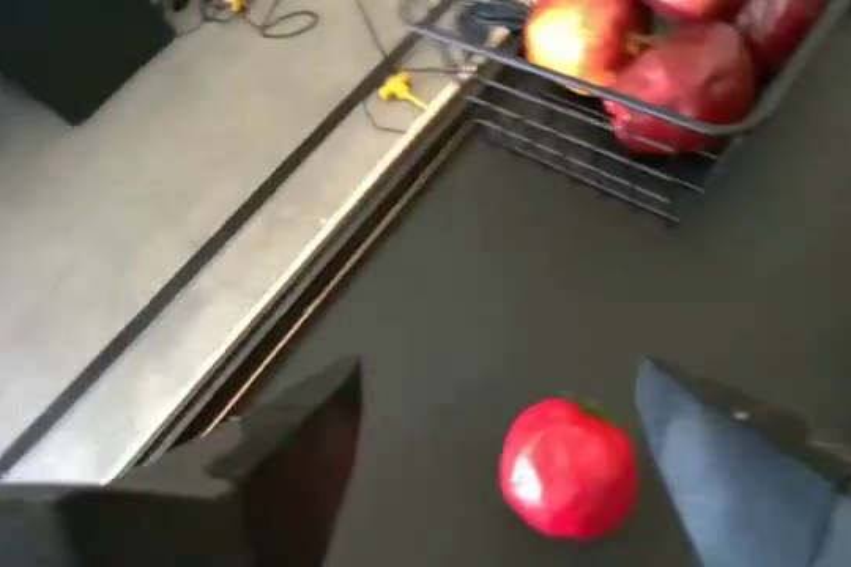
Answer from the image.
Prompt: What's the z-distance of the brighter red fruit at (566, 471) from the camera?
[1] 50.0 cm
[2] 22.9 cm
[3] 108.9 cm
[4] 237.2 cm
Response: 2

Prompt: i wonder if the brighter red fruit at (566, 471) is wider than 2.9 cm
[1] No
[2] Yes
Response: 2

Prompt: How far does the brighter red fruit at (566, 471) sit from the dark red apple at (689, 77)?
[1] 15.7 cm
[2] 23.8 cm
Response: 2

